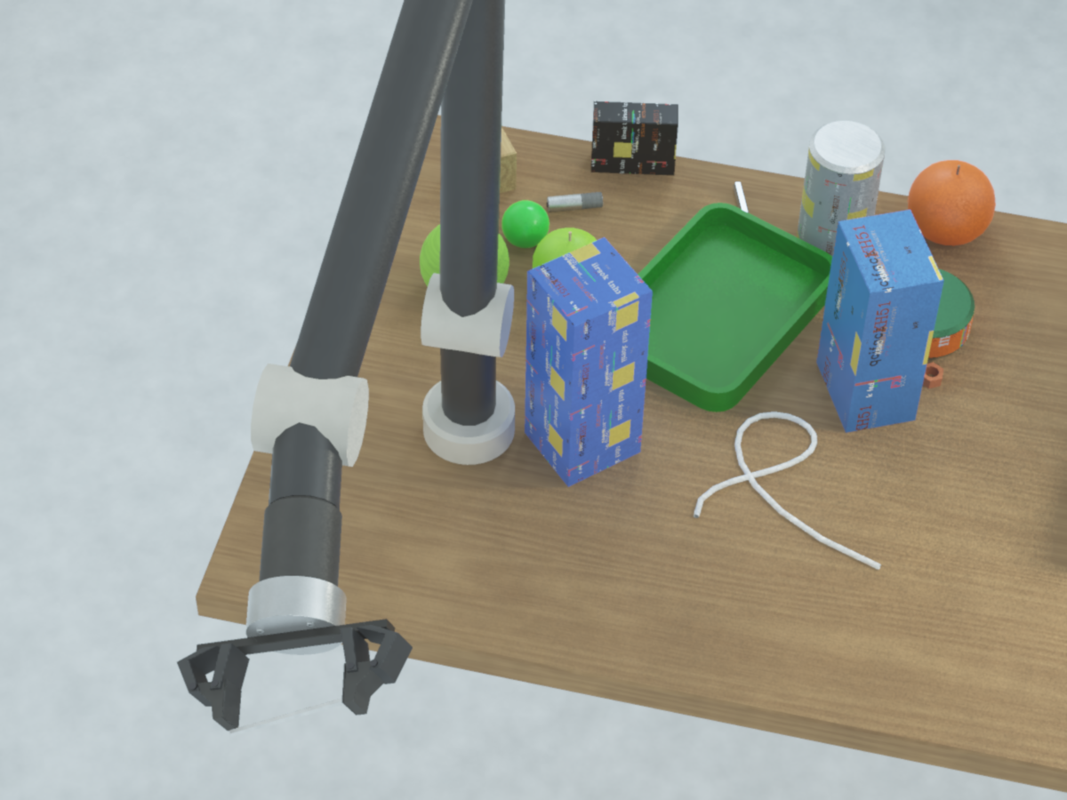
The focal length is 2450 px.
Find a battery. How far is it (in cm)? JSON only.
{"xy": [574, 202], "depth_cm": 223.8}
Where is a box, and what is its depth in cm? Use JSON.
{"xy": [878, 320], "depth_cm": 197.6}
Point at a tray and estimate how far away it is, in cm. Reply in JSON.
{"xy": [728, 304], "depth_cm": 217.1}
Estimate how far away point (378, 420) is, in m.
2.082
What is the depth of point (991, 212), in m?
2.193
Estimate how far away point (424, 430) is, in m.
2.058
